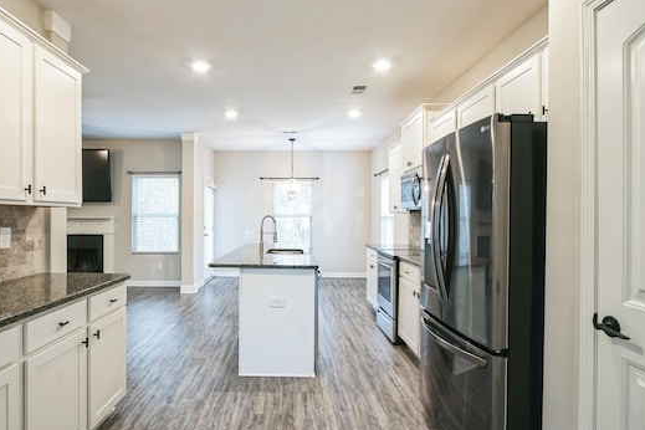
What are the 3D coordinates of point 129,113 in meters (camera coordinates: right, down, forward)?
(-2.76, -1.45, 4.62)

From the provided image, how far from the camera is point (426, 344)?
221 centimetres

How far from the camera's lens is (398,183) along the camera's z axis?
14.8ft

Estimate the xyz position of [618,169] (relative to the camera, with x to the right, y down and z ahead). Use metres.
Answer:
(0.99, -0.15, 1.19)

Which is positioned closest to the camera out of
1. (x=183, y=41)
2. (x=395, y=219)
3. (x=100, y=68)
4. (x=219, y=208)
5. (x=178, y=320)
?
(x=183, y=41)

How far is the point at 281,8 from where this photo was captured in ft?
7.56

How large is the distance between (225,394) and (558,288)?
2285 mm

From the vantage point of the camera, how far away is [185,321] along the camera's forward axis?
167 inches

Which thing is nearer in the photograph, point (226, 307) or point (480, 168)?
point (480, 168)

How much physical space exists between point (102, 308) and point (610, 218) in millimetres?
2480

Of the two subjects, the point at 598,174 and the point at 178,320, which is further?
the point at 178,320

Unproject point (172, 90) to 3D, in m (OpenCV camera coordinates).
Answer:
(-1.74, -1.44, 3.75)

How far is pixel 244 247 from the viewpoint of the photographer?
4.13 metres

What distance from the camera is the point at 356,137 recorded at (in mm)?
6294

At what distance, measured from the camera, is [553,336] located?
1.48m

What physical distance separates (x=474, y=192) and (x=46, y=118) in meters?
2.45

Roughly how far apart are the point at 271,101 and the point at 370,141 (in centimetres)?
287

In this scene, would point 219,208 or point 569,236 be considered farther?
point 219,208

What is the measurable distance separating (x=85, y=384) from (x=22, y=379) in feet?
1.56

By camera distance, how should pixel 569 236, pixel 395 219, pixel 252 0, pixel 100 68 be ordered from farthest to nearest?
pixel 395 219
pixel 100 68
pixel 252 0
pixel 569 236

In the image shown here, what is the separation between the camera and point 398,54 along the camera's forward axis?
305cm

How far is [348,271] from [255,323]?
4.77 metres

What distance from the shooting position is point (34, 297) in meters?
1.59
